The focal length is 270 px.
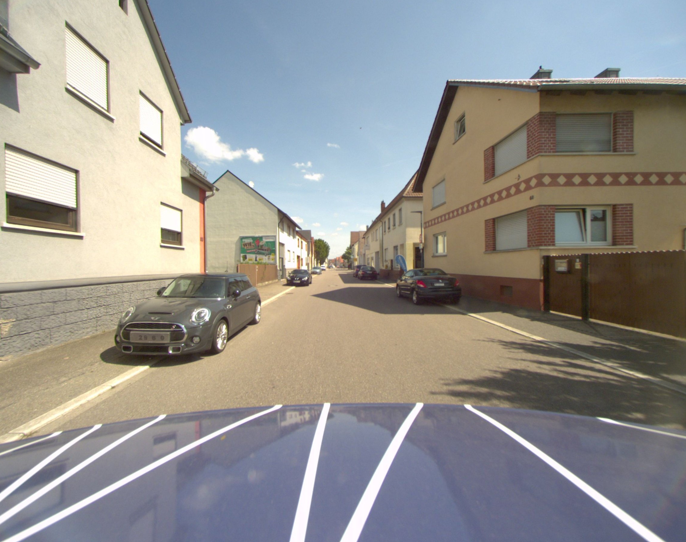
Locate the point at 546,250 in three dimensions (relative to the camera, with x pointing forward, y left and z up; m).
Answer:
(8.61, -6.09, 0.63)

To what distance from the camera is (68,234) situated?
5212 millimetres

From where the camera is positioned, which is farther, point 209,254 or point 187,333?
point 209,254

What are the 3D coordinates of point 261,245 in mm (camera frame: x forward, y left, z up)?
(26914, 8239, 2595)

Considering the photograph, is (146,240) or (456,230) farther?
(456,230)

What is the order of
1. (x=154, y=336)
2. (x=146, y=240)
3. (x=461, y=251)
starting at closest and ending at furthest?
(x=154, y=336), (x=146, y=240), (x=461, y=251)

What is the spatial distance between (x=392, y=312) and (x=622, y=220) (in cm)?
737

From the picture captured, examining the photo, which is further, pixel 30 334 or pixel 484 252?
pixel 484 252

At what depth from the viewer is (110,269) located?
20.4 feet

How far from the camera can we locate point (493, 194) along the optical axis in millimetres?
10738

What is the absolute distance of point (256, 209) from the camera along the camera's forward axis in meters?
26.9

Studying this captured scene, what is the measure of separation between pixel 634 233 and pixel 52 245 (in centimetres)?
1473

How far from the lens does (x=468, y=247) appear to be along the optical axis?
1267cm

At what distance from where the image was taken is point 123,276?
261 inches

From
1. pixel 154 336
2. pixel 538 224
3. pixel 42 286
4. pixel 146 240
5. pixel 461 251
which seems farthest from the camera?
pixel 461 251

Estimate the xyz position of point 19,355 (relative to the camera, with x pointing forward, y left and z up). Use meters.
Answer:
(4.25, 5.37, -1.40)

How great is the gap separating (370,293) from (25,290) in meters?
13.5

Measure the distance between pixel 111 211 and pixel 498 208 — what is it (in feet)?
39.6

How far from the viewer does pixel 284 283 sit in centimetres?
2388

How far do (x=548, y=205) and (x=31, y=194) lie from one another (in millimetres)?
12310

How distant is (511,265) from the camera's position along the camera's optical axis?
9.85m

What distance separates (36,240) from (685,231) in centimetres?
1627

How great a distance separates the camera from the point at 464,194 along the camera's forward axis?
1287cm
